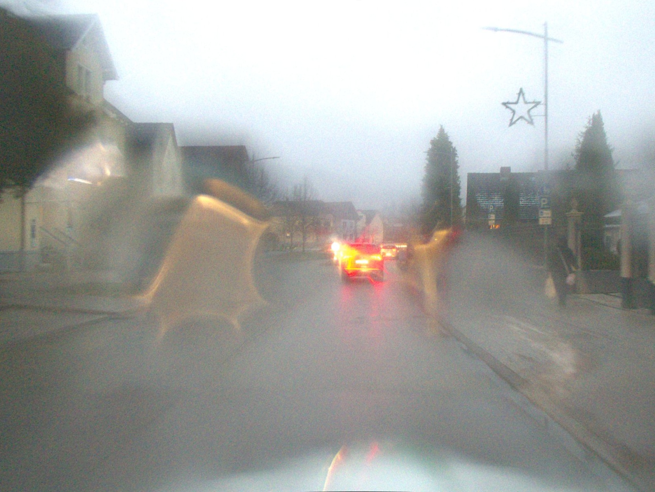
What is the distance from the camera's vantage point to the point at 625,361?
26.6 feet

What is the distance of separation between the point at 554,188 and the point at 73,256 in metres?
22.1

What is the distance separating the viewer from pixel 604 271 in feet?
63.9

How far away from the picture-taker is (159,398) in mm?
6716

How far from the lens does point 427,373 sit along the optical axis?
8.16 meters

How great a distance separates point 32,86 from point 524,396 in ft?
60.8

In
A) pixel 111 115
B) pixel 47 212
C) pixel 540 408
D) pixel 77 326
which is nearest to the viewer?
pixel 540 408

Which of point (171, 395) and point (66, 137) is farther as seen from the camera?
point (66, 137)

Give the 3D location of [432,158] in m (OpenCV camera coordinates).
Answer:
(9.60, -7.54, 59.77)

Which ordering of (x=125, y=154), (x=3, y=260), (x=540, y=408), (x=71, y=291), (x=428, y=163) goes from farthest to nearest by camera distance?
(x=428, y=163) → (x=125, y=154) → (x=3, y=260) → (x=71, y=291) → (x=540, y=408)

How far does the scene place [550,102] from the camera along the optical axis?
21268 millimetres

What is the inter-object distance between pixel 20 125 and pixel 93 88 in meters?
20.2

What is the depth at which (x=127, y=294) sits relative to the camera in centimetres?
2048

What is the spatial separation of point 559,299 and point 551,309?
32.9 inches

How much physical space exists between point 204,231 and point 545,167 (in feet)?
139

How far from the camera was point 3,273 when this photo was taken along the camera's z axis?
30412 mm

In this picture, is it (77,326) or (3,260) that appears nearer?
(77,326)

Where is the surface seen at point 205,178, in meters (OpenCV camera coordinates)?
(-12.09, -6.38, 66.24)

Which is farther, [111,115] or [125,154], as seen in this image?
[125,154]

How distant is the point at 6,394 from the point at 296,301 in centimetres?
1087

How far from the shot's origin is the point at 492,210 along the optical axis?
31307 mm

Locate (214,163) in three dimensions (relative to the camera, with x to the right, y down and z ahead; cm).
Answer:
(-1109, -773, 6569)

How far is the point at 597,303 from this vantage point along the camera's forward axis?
16297 millimetres
